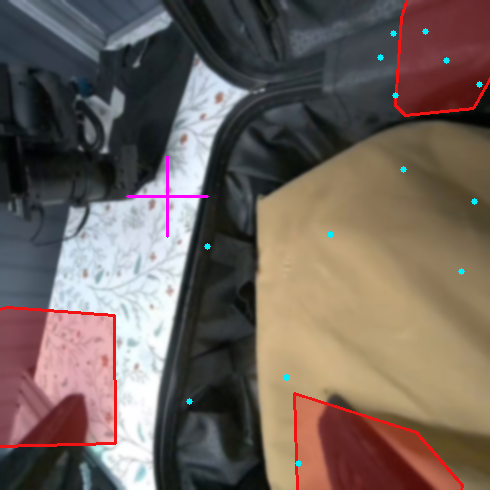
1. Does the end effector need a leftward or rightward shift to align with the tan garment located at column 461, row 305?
Right
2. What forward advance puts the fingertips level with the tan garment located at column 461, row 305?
6.7 cm
